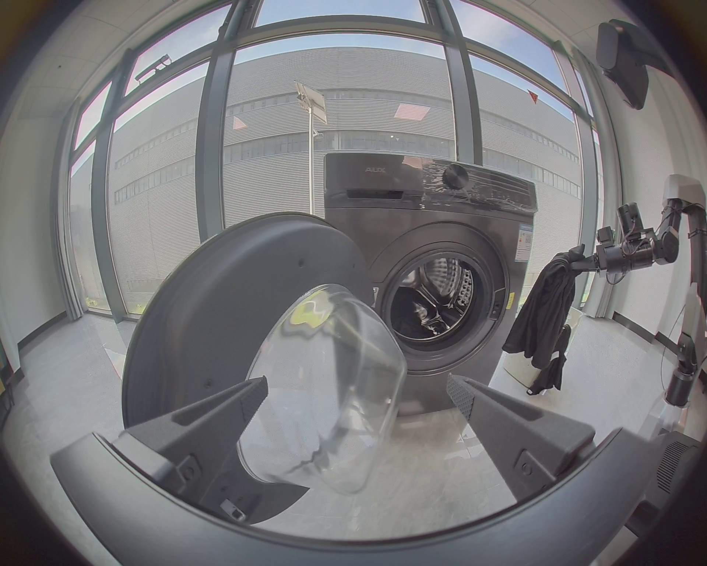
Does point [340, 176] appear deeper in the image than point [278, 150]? No.
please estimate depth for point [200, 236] Point [200, 236] is at a depth of 85.8 cm.
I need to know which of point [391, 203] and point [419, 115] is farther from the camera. Ranking point [391, 203] and point [419, 115] by depth, the farther comes out as point [419, 115].
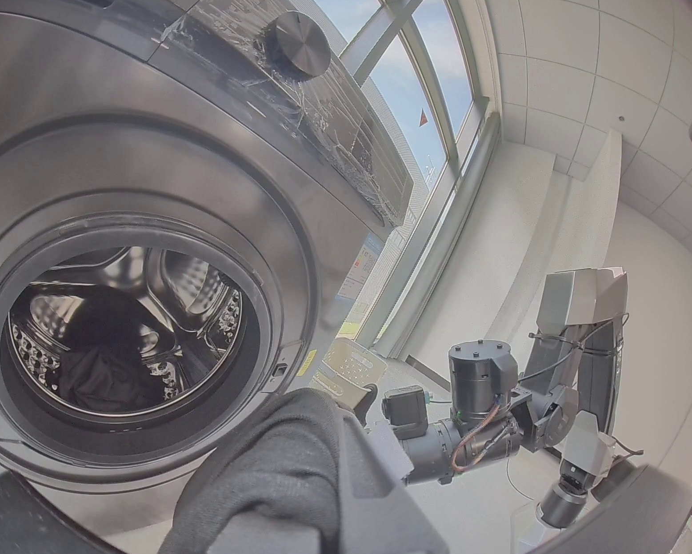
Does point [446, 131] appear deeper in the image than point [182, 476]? Yes.
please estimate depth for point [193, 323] Point [193, 323] is at a depth of 47.9 cm.
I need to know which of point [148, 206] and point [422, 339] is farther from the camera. Ranking point [148, 206] and point [422, 339] by depth, the farther comes out as point [422, 339].
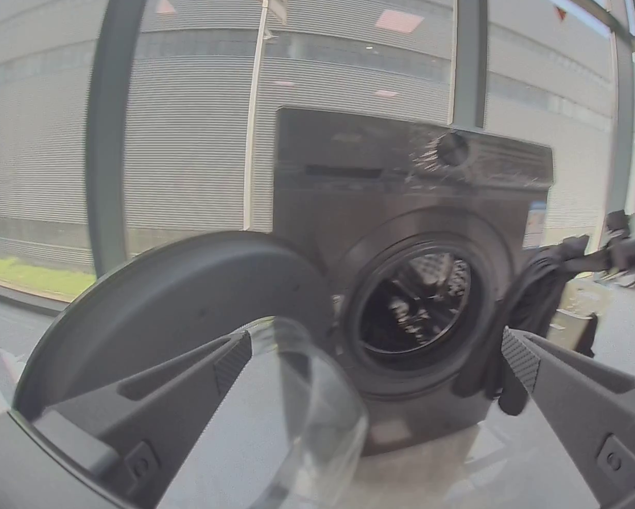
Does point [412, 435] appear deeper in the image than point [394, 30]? No.
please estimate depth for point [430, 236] Point [430, 236] is at a depth of 45.2 cm.
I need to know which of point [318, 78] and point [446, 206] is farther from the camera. Ranking point [318, 78] and point [446, 206] by depth, the farther comes out as point [318, 78].
